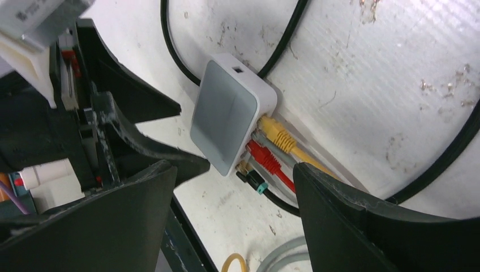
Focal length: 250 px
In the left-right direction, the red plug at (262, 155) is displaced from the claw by 24 millimetres to the right.
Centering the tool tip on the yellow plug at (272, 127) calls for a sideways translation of 30 millimetres to the right.
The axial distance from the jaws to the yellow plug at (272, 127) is 45 millimetres.
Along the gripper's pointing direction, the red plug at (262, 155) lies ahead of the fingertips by 39 millimetres.
